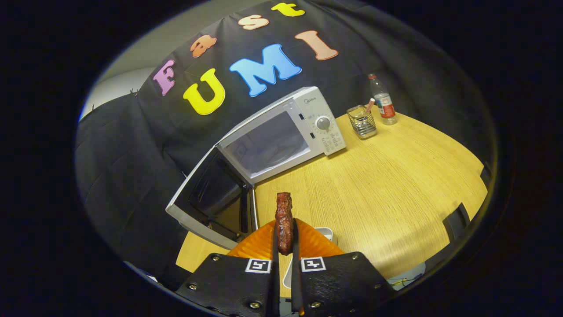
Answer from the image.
Prompt: From the camera, how far is the surface at (206, 238)?
Options: 11.1 centimeters | 18.5 centimeters
Response: 18.5 centimeters

Prompt: From the camera, how far is the surface at (167, 134)?
Options: 57.7 centimeters | 81.7 centimeters
Response: 81.7 centimeters

Prompt: From the camera, how far is the surface at (283, 131)?
Options: 46.9 centimeters | 28.9 centimeters | 76.1 centimeters
Response: 46.9 centimeters

Prompt: From the camera, how far is the surface at (217, 138)?
Options: 88.9 centimeters | 137.6 centimeters | 212.9 centimeters
Response: 88.9 centimeters

